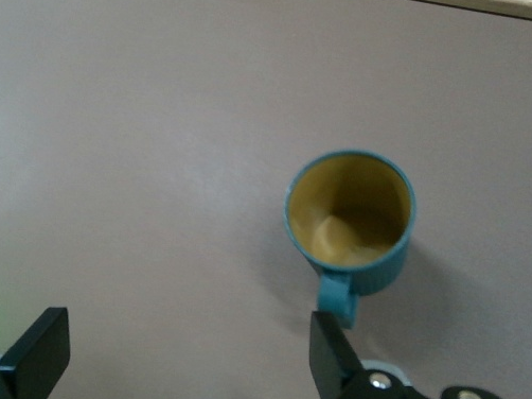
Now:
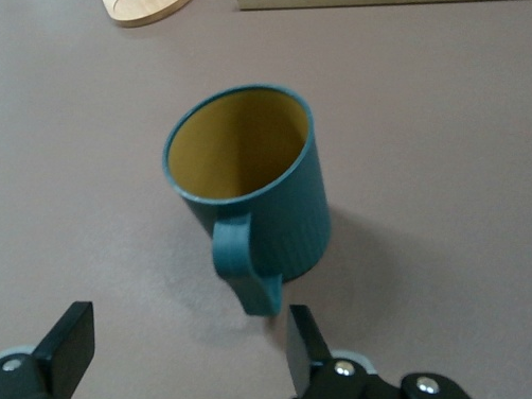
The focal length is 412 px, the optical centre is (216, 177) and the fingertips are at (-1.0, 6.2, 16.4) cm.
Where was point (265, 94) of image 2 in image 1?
[373, 162]
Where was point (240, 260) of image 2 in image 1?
[339, 308]
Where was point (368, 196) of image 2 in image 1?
[444, 235]
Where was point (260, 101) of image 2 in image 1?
[367, 164]
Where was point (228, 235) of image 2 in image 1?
[331, 287]
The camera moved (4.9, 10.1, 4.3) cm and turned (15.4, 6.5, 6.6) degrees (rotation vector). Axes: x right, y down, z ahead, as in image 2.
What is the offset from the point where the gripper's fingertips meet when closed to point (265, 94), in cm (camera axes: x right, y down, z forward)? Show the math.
Match in image 1: (373, 162)
Lens distortion: small
Without the rotation = (373, 162) rotated by (-15.4, -6.5, -6.6) degrees = (328, 258)
Parallax in y = 258 − 94 = 164 px
Pixels from centre = 258 − 177 = 81 px
Depth = (focal length × move down − pixels from centre × move ahead) / parallax = (412 × 10.1 − 81 × 4.3) / 164 = (4161.2 − 348.3) / 164 = 3812.9 / 164 = 23.2 cm
Right of the camera = (x − centre x) × depth / focal length = (265 − 216) × 23.2 / 412 = 2.8 cm
Down from the camera = (y − centre y) × depth / focal length = (94 − 177) × 23.2 / 412 = -4.7 cm
Offset = (right, down, depth) − fingertips = (2.8, -4.7, 23.2) − (-1.0, 6.2, 16.4) = (3.8, -10.9, 6.8) cm
Between the fingers? no
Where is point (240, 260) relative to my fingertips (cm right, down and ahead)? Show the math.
Match in image 1: (339, 308)
Lens distortion: small
Without the rotation = (339, 308) rotated by (-15.4, -6.5, -6.6) degrees = (324, 423)
Parallax in y = 423 − 260 = 163 px
Pixels from centre = 423 − 177 = 246 px
Depth = (focal length × move down − pixels from centre × move ahead) / parallax = (412 × 10.1 − 246 × 4.3) / 163 = (4161.2 − 1057.8) / 163 = 3103.4 / 163 = 19.0 cm
Right of the camera = (x − centre x) × depth / focal length = (240 − 216) × 19.0 / 412 = 1.1 cm
Down from the camera = (y − centre y) × depth / focal length = (260 − 177) × 19.0 / 412 = 3.8 cm
Offset = (right, down, depth) − fingertips = (1.1, 3.8, 19.0) − (-1.0, 6.2, 16.4) = (2.1, -2.4, 2.6) cm
Between the fingers? no
